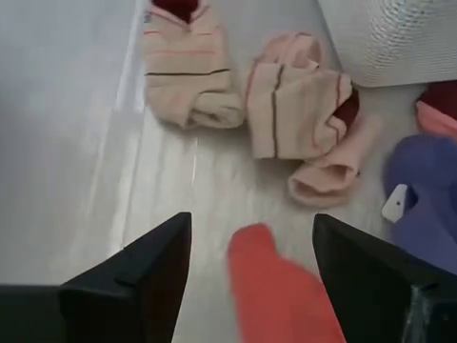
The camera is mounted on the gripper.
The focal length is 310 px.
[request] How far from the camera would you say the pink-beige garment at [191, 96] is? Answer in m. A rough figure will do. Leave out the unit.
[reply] 0.24
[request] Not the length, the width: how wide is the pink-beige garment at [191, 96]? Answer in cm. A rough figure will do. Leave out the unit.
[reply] 7
